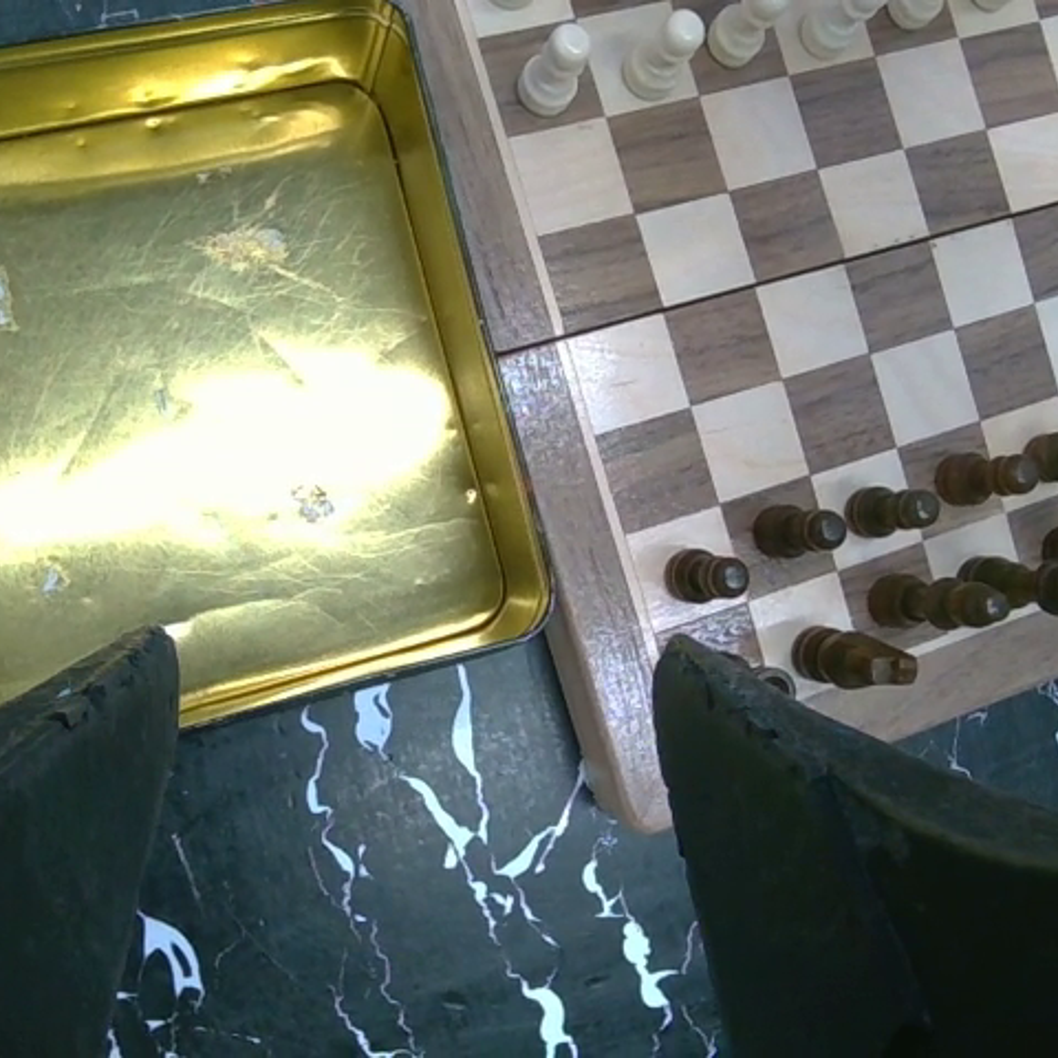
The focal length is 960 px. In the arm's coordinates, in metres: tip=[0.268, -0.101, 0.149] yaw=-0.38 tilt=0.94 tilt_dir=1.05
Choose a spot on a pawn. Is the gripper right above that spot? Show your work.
Pawn: at (708, 578)
Spot straight below the gripper: (332, 620)
Error right in the picture ≈ 0.096 m
Error up in the picture ≈ 0.013 m
Picture right, in the arm's axes = (cos(yaw), sin(yaw)) = (cos(-0.38), sin(-0.38)) = (0.929, -0.371)
Picture up, in the arm's axes = (-sin(yaw), cos(yaw)) = (0.371, 0.929)
Move = error right * picture right + error up * picture up = 0.096 * (0.929, -0.371) + 0.013 * (0.371, 0.929) = (0.094, -0.024) m
Goal = tip + move = (0.268, -0.101) + (0.094, -0.024) = (0.362, -0.125) m
Length of the move = sqrt(0.094^2 + (-0.024)^2) = 0.097 m
Lined up (within 0.02 m)? 0.097 >= 0.02, so no
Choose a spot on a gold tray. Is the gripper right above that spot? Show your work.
Gold tray: at (91, 254)
Spot straight below the gripper: (332, 620)
Error right in the picture ≈ -0.069 m
Error up in the picture ≈ 0.104 m
Picture right, in the arm's axes = (cos(yaw), sin(yaw)) = (cos(-0.38), sin(-0.38)) = (0.929, -0.371)
Picture up, in the arm's axes = (-sin(yaw), cos(yaw)) = (0.371, 0.929)
Move = error right * picture right + error up * picture up = -0.069 * (0.929, -0.371) + 0.104 * (0.371, 0.929) = (-0.026, 0.122) m
Goal = tip + move = (0.268, -0.101) + (-0.026, 0.122) = (0.242, 0.021) m
Length of the move = sqrt((-0.026)^2 + 0.122^2) = 0.125 m
Lined up (within 0.02 m)? 0.125 >= 0.02, so no
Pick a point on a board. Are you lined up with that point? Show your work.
Board: at (902, 254)
Spot straight below the gripper: (332, 620)
Error right in the picture ≈ 0.171 m
Error up in the picture ≈ 0.112 m
Picture right, in the arm's axes = (cos(yaw), sin(yaw)) = (cos(-0.38), sin(-0.38)) = (0.929, -0.371)
Picture up, in the arm's axes = (-sin(yaw), cos(yaw)) = (0.371, 0.929)
Move = error right * picture right + error up * picture up = 0.171 * (0.929, -0.371) + 0.112 * (0.371, 0.929) = (0.200, 0.041) m
Goal = tip + move = (0.268, -0.101) + (0.200, 0.041) = (0.468, -0.060) m
Length of the move = sqrt(0.200^2 + 0.041^2) = 0.204 m
Lined up (within 0.02 m)? 0.204 >= 0.02, so no
